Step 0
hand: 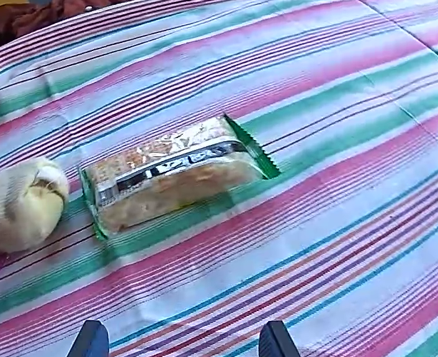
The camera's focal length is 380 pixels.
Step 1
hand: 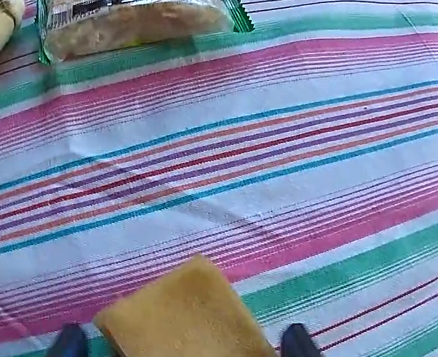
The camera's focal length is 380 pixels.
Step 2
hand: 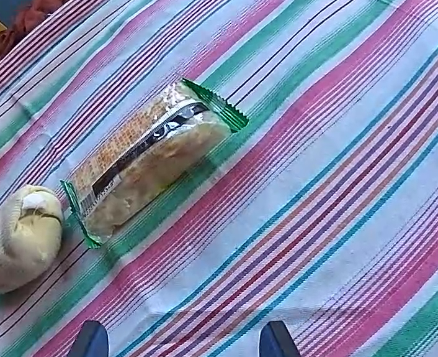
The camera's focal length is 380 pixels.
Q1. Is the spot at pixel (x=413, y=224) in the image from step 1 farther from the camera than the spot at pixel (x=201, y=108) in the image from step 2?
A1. No.

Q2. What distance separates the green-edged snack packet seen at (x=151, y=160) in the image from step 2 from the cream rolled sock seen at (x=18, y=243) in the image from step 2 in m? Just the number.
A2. 0.092

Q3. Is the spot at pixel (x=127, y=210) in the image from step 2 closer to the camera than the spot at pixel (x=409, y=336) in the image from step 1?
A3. No.

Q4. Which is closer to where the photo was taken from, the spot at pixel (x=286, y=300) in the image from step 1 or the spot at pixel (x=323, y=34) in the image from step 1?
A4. spot at pixel (x=286, y=300) in the image from step 1

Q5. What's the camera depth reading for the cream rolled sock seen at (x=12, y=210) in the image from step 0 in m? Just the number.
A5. 0.188

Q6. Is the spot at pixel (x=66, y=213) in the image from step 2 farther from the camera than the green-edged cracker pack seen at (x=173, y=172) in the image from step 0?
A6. Yes.

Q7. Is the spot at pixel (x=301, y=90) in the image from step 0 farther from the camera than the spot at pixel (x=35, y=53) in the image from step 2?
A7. No.

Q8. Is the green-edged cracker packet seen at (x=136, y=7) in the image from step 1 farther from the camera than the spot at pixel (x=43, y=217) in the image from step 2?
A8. No.

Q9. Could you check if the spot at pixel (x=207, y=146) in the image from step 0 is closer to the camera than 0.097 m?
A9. No.

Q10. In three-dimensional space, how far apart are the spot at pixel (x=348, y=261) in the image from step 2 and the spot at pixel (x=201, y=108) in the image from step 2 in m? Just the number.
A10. 0.107

